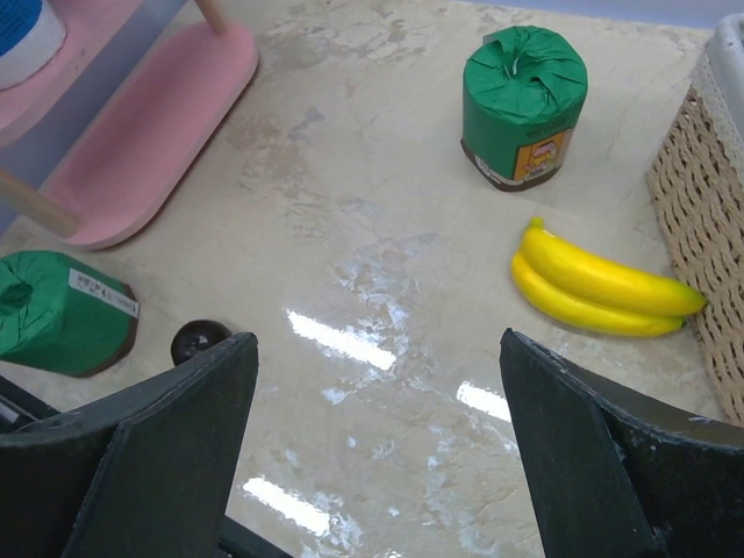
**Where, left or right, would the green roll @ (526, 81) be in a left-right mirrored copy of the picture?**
left

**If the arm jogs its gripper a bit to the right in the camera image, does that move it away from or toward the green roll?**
toward

